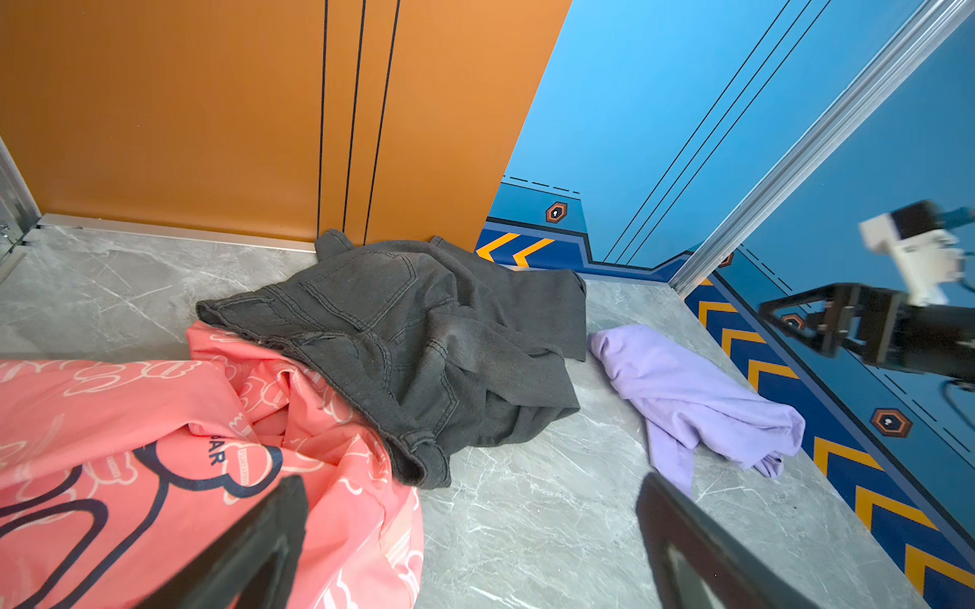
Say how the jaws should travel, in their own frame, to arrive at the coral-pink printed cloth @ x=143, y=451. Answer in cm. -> left: 19.5 centimetres, down: 7.8 centimetres, forward: 8.3 centimetres
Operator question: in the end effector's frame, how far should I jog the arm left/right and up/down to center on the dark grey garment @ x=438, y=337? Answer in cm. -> left: 4.1 centimetres, down: 12.7 centimetres
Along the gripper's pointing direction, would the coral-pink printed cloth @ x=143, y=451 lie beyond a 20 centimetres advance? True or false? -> false
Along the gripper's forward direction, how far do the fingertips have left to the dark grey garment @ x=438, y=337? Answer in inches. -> approx. 10.9 inches
